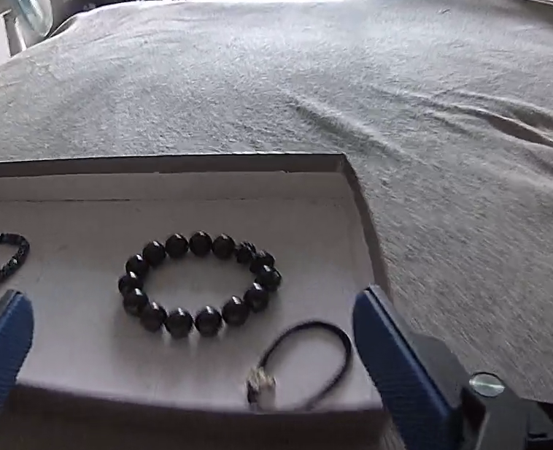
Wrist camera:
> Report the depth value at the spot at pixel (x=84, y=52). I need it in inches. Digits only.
27
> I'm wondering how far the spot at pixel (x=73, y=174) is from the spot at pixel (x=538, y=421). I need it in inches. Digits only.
13
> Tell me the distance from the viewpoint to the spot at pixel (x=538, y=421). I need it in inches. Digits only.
3
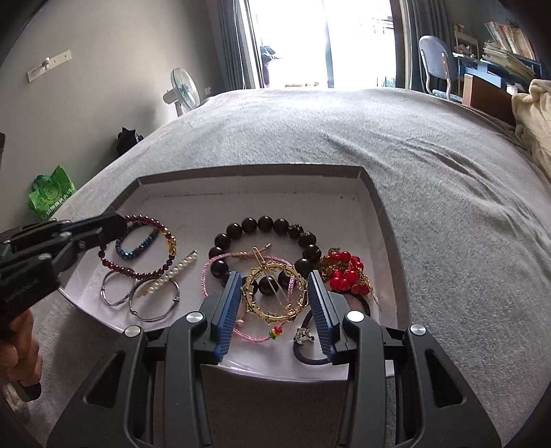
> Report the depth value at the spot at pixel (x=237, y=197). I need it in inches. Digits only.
9
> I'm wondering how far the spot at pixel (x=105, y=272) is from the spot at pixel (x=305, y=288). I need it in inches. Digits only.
8
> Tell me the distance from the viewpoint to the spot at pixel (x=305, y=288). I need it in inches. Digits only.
5
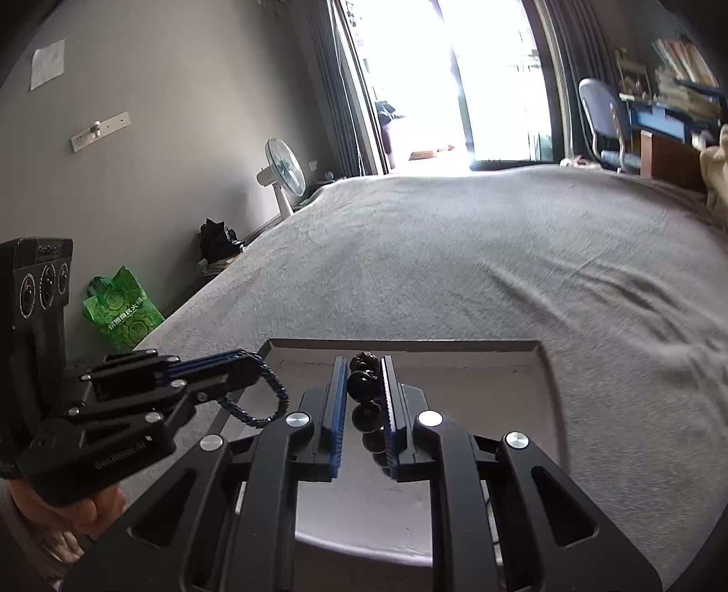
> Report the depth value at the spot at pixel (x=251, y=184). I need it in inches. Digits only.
66
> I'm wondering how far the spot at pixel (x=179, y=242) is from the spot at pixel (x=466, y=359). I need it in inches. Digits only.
61
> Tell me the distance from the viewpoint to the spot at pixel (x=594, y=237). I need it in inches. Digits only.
15
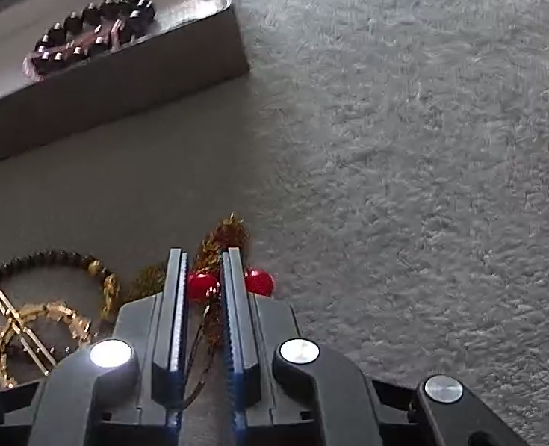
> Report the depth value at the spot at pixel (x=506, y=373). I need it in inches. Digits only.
4
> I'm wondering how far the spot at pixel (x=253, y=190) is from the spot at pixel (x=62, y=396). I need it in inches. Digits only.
4
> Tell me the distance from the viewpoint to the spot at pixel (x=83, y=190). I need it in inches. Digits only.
7
